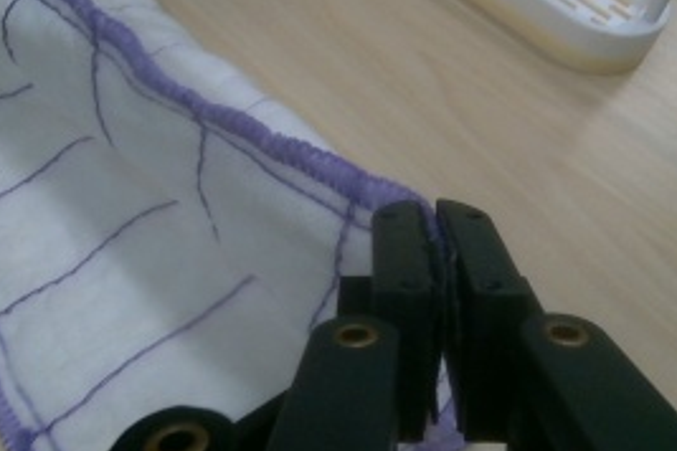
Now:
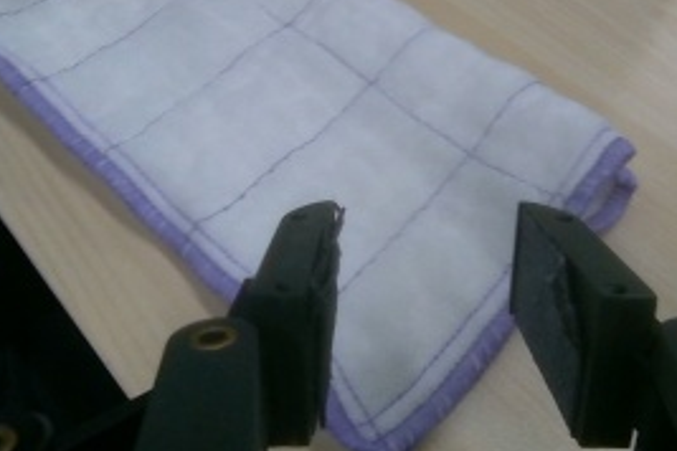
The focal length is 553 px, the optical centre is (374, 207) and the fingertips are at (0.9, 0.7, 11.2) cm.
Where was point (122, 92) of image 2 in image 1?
[3, 254]
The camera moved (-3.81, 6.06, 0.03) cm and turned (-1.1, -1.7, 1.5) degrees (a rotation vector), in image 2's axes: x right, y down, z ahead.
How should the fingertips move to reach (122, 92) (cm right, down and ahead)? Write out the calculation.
Same point in image 1: (3, 254)
Lens distortion: small
Corrected for the turn = (3, 254) rotated by (1.1, 1.7, -1.5) degrees = (28, 252)
Disparity in y = 252 - 92 = 160 px
Pixels from centre = 252 - 207 = 45 px
Depth = (focal length * move down - pixels from centre * move ahead) / disparity = (553 * 6.06 - 45 * 0.03) / 160 = (3351.18 - 1.35) / 160 = 3349.83 / 160 = 20.9 cm
Right of the camera = (x - centre x) * depth / focal length = (122 - 374) * 20.9 / 553 = -9.5 cm
Down from the camera = (y - centre y) * depth / focal length = (92 - 207) * 20.9 / 553 = -4.3 cm
From the fingertips = (right, down, depth) - fingertips = (-9.5, -4.3, 20.9) - (0.9, 0.7, 11.2) = (-10.4, -5.0, 9.7) cm
Between the fingers? no
